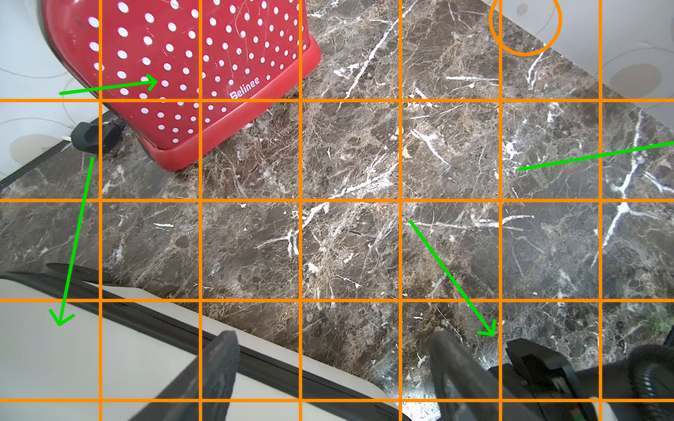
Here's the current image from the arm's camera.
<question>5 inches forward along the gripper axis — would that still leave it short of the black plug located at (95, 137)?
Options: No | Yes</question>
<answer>Yes</answer>
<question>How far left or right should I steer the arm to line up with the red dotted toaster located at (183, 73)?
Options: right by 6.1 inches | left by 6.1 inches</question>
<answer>left by 6.1 inches</answer>
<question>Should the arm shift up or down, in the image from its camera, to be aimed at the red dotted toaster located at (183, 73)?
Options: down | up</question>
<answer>up</answer>
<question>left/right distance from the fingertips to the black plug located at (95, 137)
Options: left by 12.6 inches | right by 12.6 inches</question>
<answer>left by 12.6 inches</answer>
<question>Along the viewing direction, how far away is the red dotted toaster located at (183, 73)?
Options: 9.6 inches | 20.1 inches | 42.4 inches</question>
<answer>9.6 inches</answer>
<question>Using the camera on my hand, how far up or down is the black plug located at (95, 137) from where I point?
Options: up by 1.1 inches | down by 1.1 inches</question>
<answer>up by 1.1 inches</answer>
